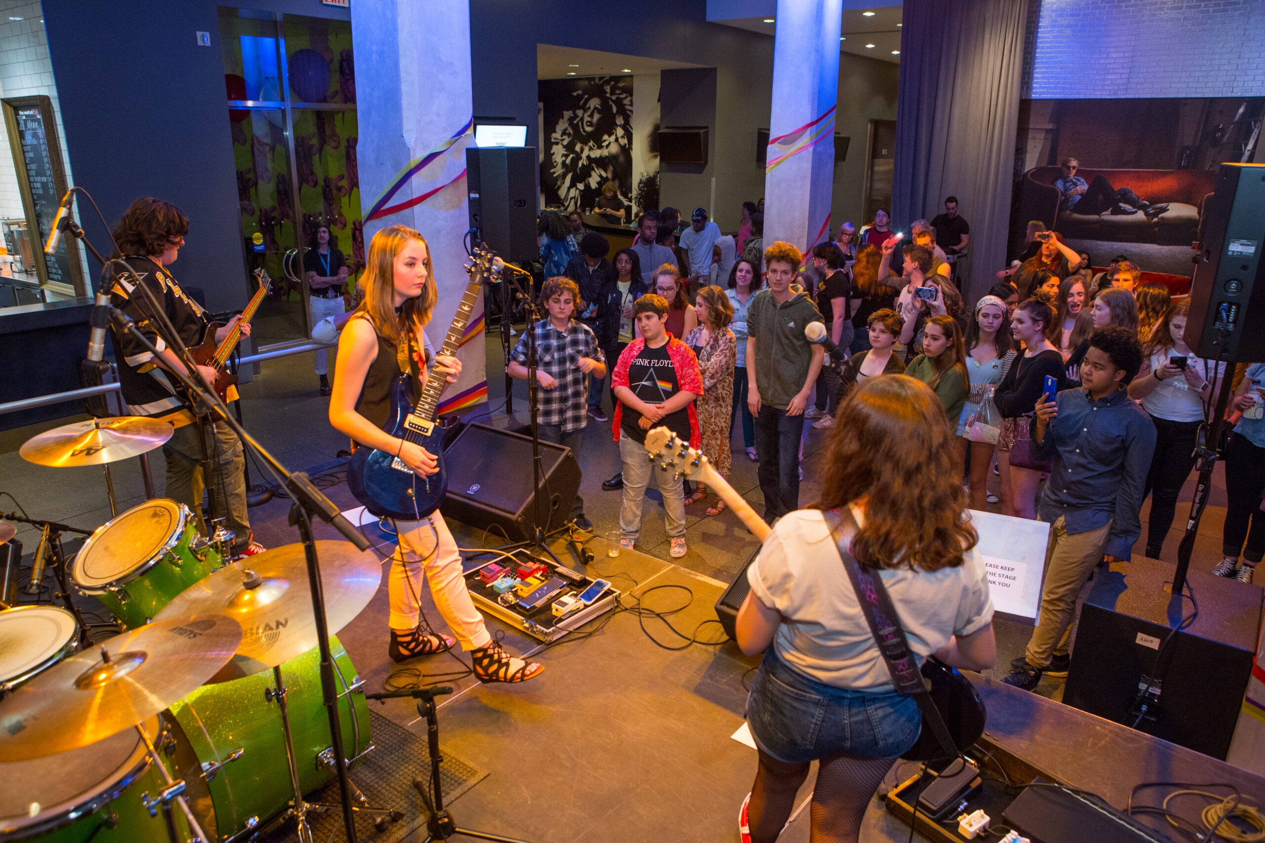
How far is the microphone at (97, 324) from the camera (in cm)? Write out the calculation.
Edges: (104, 293), (92, 362)
Physical span parallel to the image plane ≈ 16.1 cm
Span in the image = √((104 - 92)² + (362 - 293)²) = 70 px
Focal length ≈ 820 px
Depth = focal length × physical span / span in the image = 820 × 16.1 / 70 = 188.6 cm
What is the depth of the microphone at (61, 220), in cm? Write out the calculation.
Edges: (71, 187), (49, 253)
Physical span parallel to the image plane ≈ 20.3 cm
Span in the image = √((71 - 49)² + (253 - 187)²) = 70 px
Depth = focal length × physical span / span in the image = 820 × 20.3 / 70 = 237.8 cm
